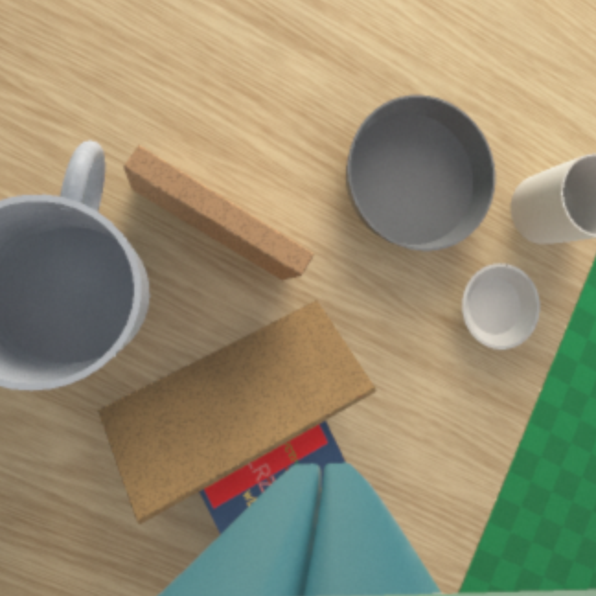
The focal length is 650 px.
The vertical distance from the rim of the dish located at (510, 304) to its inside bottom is 10 mm.
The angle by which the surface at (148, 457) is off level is 39 deg.
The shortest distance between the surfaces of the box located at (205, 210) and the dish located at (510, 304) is 116 mm.
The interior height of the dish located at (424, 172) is 22 mm.
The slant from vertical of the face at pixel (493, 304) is 90 deg.
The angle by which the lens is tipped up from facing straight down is 10 deg.
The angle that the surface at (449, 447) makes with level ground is 0 deg.
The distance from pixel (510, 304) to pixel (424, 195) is 98 mm.
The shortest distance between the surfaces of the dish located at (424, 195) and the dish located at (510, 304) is 27 mm.
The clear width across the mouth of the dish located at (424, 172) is 99 mm.
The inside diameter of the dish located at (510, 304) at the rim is 54 mm.
